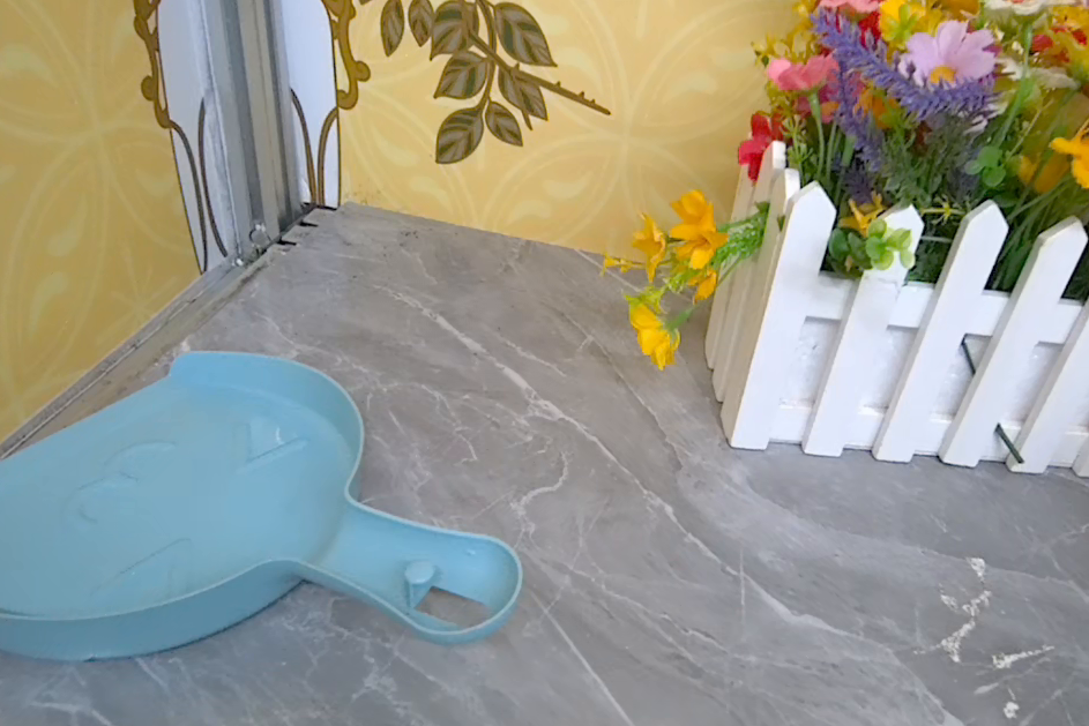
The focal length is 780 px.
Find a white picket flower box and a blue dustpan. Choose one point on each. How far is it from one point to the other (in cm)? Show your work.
White picket flower box: pixel (836, 360), depth ≈ 34.0 cm
Blue dustpan: pixel (113, 544), depth ≈ 26.4 cm
Difference in the image plane ≈ 27.3 cm
Depth difference = 34.0 - 26.4 = 7.6 cm
Straight-line distance = √(difference in the image plane² + depth difference²) = √(27.3² + 7.6²) = 28.3 cm
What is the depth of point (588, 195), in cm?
51.4
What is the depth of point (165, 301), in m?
0.464
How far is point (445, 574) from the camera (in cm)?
24.6
